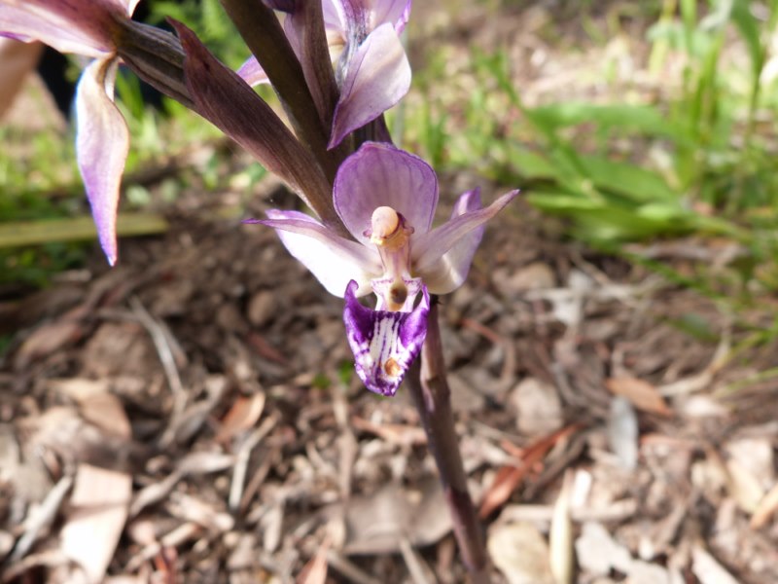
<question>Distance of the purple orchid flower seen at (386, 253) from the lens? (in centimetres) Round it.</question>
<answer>14</answer>
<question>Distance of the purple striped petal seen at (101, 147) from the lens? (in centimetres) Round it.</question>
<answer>14</answer>
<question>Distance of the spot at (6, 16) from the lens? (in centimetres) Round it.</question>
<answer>13</answer>
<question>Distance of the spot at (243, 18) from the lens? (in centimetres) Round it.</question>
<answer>13</answer>
